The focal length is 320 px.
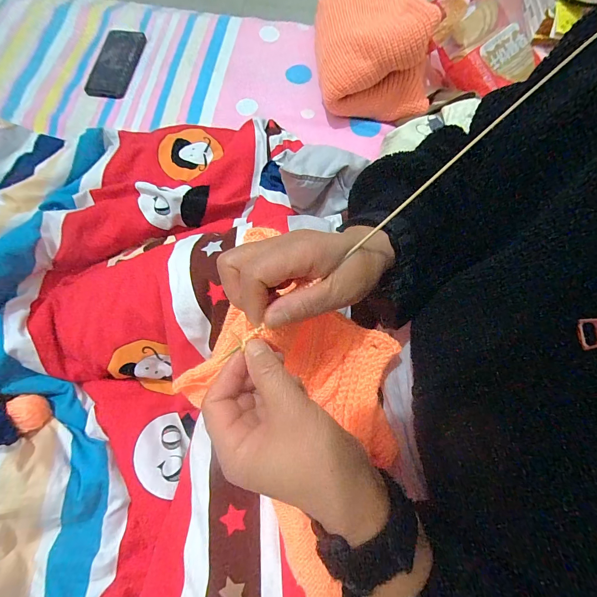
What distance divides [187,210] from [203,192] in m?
0.04

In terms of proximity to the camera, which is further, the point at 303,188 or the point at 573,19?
the point at 573,19

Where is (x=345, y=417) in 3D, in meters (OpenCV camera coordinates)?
(0.041, 0.104, 0.278)

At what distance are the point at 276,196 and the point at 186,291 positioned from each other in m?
0.20

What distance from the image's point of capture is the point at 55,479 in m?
0.39

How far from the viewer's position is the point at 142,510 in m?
0.41

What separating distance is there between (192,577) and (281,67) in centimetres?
81.3

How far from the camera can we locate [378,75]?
1.702ft

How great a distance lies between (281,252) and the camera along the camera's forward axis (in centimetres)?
20.0

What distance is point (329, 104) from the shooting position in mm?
553

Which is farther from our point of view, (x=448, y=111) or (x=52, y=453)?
(x=448, y=111)

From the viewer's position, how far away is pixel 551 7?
26.16 inches

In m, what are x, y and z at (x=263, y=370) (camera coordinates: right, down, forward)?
(-0.021, 0.043, 0.190)

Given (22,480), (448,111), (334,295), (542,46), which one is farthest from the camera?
(542,46)

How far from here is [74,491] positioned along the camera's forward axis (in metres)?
0.41

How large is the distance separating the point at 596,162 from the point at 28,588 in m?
0.73

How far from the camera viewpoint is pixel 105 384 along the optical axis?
18.43 inches

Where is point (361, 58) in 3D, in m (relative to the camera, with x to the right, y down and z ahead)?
(0.099, -0.380, 0.505)

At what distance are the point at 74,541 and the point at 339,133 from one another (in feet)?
2.42

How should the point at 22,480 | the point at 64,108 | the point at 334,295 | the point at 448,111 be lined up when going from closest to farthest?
the point at 334,295 → the point at 22,480 → the point at 448,111 → the point at 64,108

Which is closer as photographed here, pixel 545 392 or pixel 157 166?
pixel 545 392

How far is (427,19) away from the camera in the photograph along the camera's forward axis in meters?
0.46

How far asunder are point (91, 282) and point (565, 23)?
1012 mm
